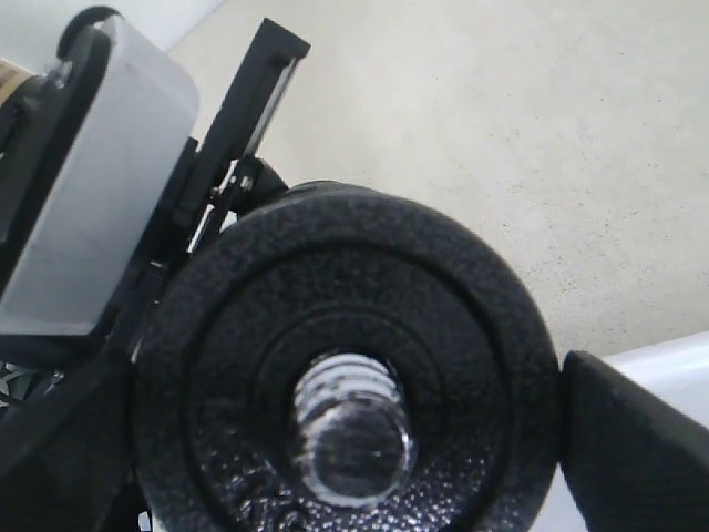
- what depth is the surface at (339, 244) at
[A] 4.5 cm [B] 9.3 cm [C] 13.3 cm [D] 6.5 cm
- [B] 9.3 cm
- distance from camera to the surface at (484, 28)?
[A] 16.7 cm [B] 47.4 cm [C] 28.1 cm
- [B] 47.4 cm
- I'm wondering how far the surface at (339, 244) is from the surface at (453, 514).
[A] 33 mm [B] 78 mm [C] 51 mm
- [C] 51 mm
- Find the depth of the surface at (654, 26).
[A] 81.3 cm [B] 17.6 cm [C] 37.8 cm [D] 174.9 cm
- [C] 37.8 cm
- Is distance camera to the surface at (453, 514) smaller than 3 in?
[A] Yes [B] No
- [B] No
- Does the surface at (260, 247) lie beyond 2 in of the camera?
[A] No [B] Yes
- [B] Yes
